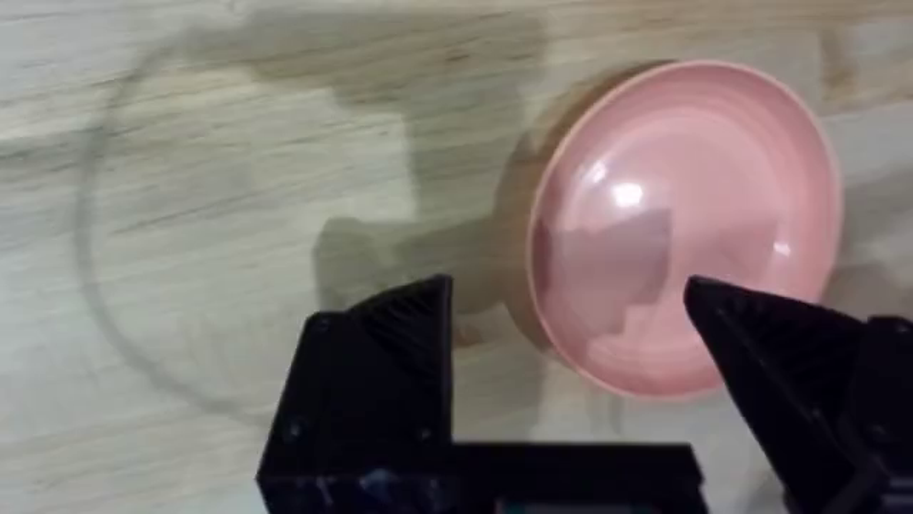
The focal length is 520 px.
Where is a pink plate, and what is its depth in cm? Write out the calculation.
Location: (689, 190)
Opposite edges: (549, 338), (808, 112)
Span in pixels = √((808 − 549)² + (338 − 112)²) = 344 px
Real span ≈ 17.5 cm
Depth = focal length × real span / span in pixels = 520 × 17.5 / 344 = 26.5 cm
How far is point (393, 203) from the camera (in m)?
0.260
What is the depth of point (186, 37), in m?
0.230
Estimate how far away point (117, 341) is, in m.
0.250
